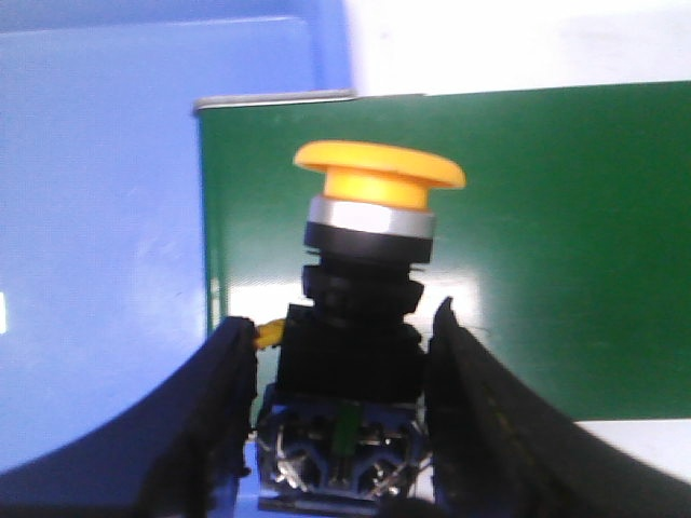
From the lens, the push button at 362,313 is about eleven centimetres away.
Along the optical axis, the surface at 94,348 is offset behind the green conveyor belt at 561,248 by seven centimetres.
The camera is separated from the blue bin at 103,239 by thirty-two centimetres.
